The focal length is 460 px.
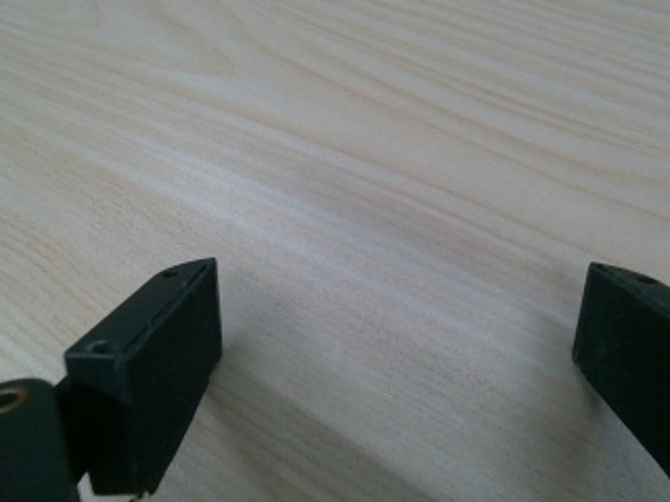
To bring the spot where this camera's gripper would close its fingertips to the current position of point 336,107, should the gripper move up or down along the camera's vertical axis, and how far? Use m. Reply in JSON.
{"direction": "up", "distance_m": 0.050}

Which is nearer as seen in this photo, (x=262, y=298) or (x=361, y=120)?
(x=262, y=298)

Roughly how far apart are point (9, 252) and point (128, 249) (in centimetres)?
3.0

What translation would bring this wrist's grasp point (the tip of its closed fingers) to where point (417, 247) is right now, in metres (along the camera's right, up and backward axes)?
(0.008, 0.007, -0.003)

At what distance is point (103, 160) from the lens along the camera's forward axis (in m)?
0.13

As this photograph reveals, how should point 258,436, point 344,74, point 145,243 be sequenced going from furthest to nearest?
point 344,74 > point 145,243 > point 258,436

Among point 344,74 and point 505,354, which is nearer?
point 505,354

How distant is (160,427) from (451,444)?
0.06m

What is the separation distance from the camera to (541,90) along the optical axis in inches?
5.54

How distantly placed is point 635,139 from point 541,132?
0.03 meters

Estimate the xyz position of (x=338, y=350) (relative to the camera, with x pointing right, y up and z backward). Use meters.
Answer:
(0.001, -0.022, -0.103)

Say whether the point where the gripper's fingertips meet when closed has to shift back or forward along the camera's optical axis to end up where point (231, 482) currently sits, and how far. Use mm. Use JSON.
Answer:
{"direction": "back", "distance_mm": 21}

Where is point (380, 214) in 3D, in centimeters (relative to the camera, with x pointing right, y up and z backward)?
(1.2, 1.0, -12.0)

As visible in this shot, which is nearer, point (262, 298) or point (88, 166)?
point (262, 298)

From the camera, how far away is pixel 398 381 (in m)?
0.10

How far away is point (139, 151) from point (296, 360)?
0.08 meters

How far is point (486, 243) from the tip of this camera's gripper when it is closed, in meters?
0.03

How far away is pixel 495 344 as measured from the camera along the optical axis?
10.2 cm

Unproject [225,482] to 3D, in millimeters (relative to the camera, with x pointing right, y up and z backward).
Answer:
(-22, -46, -91)

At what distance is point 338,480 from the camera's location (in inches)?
3.55

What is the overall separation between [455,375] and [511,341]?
0.02 meters

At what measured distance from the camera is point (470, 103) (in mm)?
139

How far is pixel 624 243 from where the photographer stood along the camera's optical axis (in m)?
0.11

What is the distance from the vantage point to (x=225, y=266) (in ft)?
0.37

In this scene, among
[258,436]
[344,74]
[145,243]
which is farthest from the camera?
[344,74]

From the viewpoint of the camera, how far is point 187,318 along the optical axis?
0.243 ft
